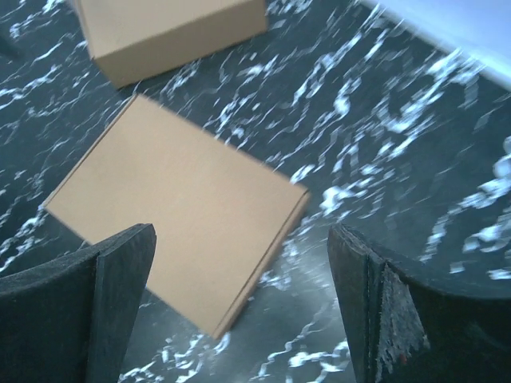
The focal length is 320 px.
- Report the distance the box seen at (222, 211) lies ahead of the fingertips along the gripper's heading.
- Approx. 125 millimeters.
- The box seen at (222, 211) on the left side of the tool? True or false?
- true
